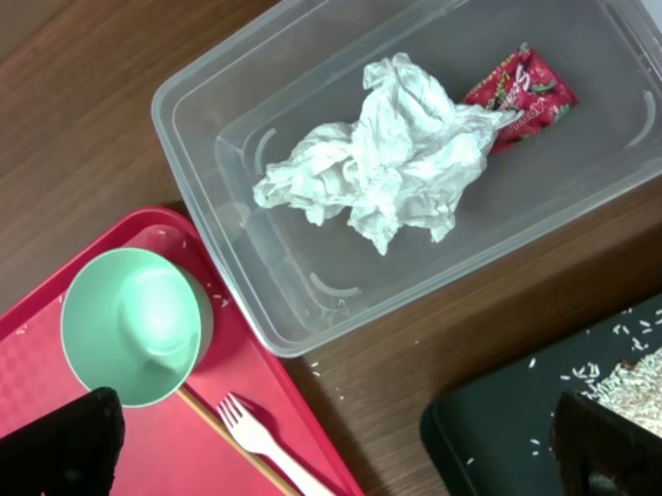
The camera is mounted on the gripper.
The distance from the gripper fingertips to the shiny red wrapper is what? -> Roughly 28.8 centimeters.
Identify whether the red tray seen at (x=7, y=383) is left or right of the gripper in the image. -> Left.
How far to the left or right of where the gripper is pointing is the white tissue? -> 3.5 centimeters to the right.
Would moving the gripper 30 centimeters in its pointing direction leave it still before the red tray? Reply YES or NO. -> NO.
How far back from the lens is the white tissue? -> Roughly 30.5 centimeters.
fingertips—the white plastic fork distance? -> Roughly 29.2 centimeters.
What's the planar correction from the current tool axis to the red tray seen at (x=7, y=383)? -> 30.4 centimeters to the left; 21.3 centimeters down.
